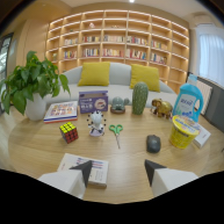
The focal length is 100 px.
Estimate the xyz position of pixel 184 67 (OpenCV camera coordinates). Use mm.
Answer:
(1974, -1240, 2072)

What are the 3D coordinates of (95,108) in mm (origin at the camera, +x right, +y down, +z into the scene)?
(-90, -19, 558)

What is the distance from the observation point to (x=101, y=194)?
0.196m

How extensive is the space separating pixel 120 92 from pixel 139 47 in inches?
72.49

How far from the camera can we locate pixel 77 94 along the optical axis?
3.224 ft

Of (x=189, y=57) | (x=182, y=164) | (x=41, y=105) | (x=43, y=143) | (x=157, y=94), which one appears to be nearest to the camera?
(x=182, y=164)

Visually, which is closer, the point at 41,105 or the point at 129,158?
the point at 129,158

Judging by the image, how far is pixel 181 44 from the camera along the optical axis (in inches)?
66.22

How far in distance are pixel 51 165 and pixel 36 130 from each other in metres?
0.239

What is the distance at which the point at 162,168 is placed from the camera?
8.7 centimetres

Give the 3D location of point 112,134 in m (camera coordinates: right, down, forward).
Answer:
(0.000, 0.092, 0.418)

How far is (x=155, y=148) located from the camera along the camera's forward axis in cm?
31.7

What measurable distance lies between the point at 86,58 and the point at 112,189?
264.5cm

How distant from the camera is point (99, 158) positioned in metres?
0.306

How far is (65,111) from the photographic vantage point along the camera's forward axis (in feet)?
1.711

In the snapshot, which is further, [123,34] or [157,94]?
[123,34]

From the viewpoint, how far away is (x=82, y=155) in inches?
12.35

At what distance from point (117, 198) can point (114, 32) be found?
2.859 metres

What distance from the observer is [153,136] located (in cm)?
36.4

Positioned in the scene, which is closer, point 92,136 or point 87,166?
point 87,166

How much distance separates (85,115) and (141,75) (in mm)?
986

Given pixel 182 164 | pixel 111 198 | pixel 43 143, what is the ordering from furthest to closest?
1. pixel 43 143
2. pixel 182 164
3. pixel 111 198

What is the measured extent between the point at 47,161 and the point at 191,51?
3.412 metres
